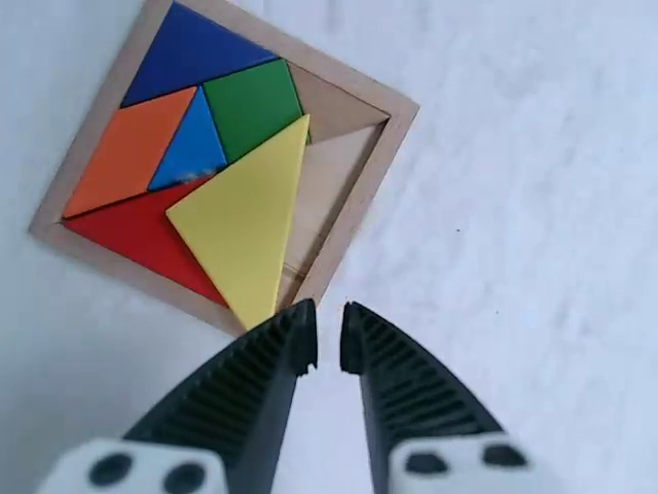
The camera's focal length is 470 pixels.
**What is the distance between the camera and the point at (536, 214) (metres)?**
0.213

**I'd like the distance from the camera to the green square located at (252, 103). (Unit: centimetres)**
19.1

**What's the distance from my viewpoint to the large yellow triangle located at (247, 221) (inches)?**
7.6

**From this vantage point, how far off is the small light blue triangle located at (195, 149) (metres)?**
0.189

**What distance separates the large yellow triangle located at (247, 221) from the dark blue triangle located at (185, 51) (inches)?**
2.9

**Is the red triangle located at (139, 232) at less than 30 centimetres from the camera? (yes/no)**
Yes.

